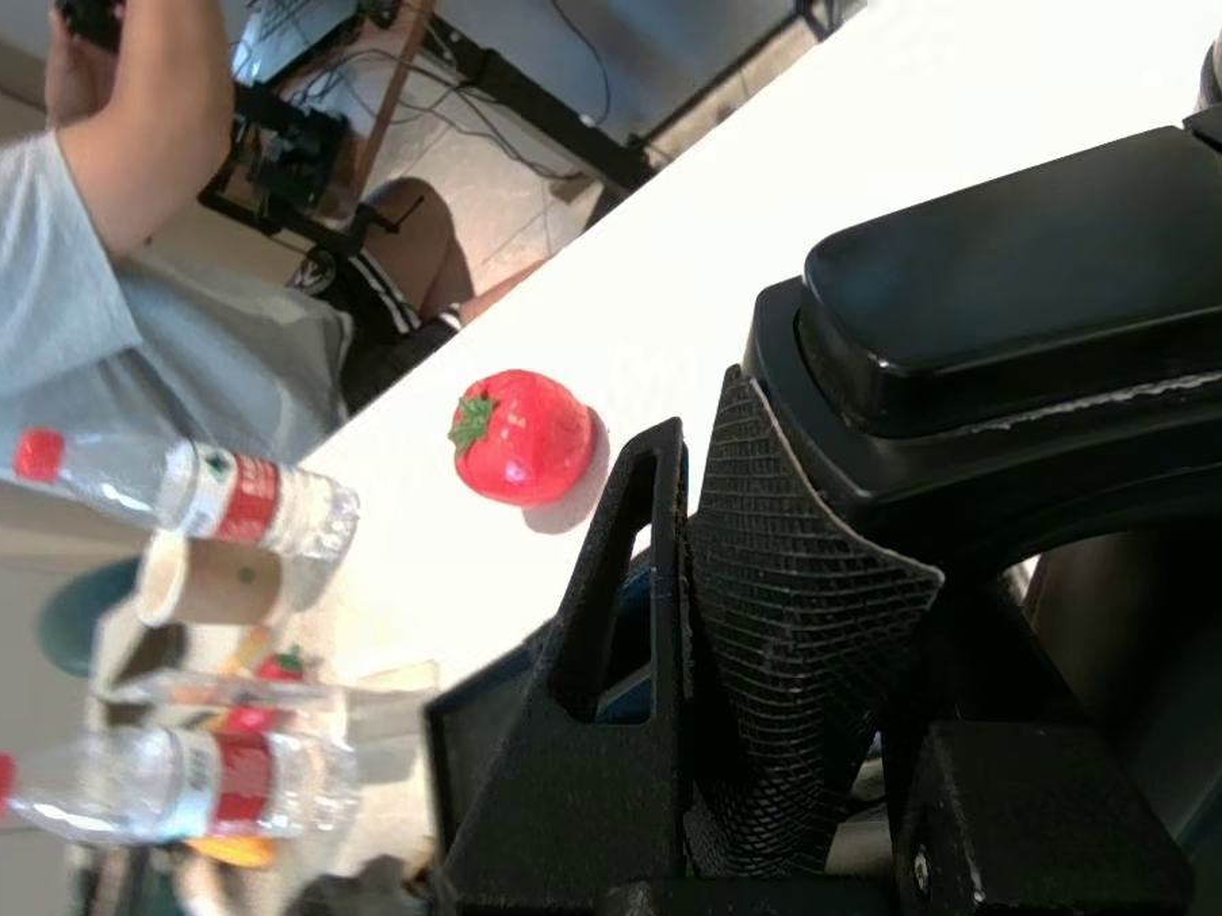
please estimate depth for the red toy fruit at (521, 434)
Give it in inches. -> 18.1in.
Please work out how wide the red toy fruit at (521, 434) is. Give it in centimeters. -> 7.8cm.
